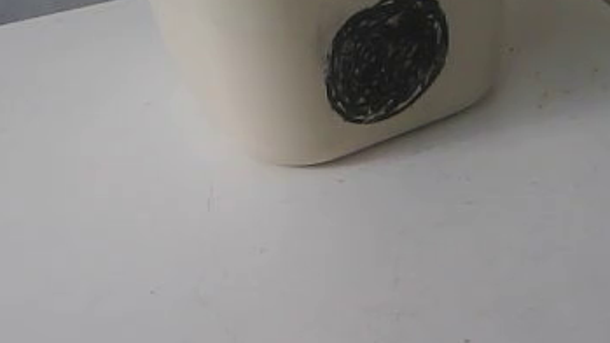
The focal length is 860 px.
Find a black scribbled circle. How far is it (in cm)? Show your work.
Position in the image: (387, 58)
Endpoints: (327, 90), (446, 26)
Size in pixels = sqrt((446 - 327)**2 + (90 - 26)**2) = 135 px
Real size ~ 6.8 cm
Distance = focal length * real size / size in pixels = 860 * 6.8 / 135 = 43.3 cm
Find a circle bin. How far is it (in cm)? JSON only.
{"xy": [317, 58], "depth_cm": 41.7}
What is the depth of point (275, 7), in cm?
39.2
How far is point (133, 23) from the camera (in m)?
0.669
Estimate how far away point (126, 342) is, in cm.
38.4
